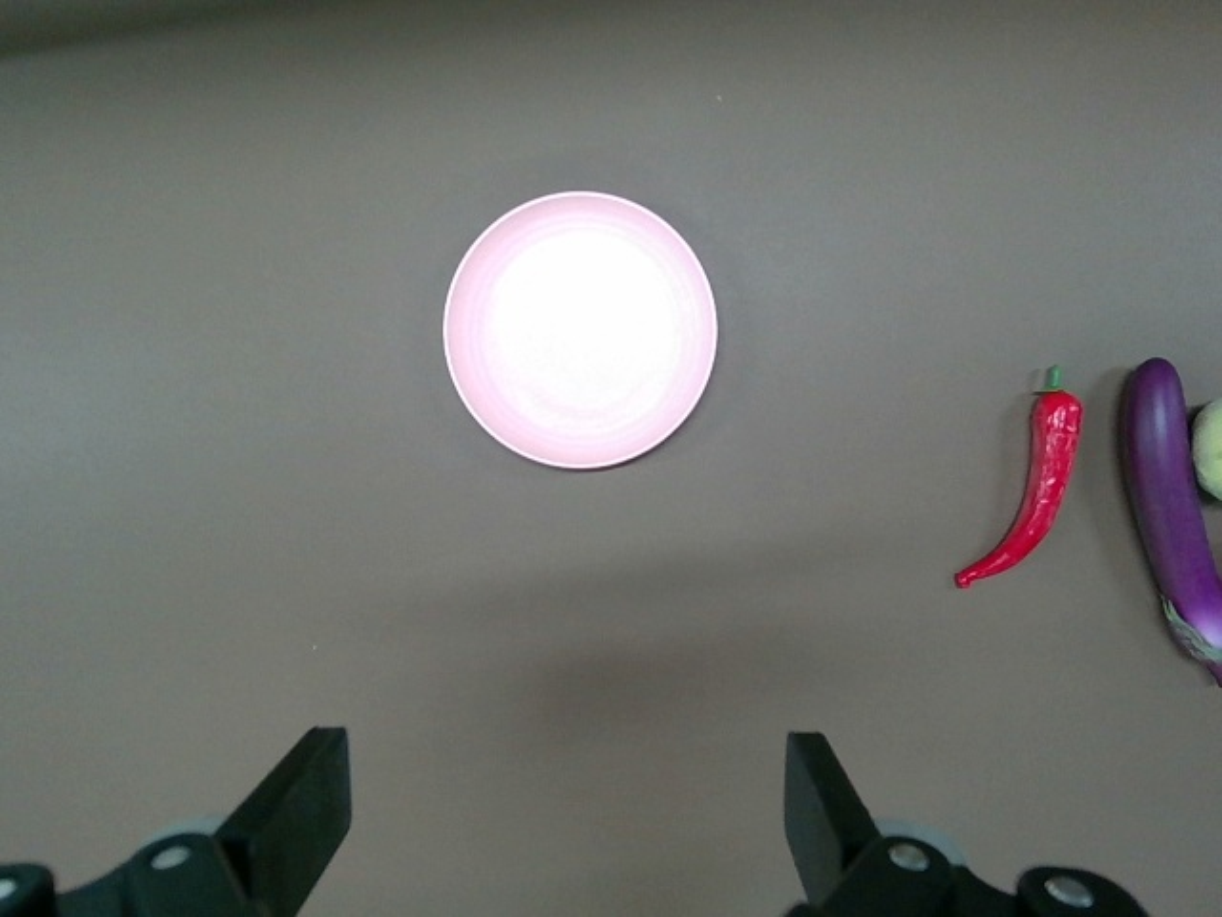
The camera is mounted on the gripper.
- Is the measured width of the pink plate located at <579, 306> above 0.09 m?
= Yes.
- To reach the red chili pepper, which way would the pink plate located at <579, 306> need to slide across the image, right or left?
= right
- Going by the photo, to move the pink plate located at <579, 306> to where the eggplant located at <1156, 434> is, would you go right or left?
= right
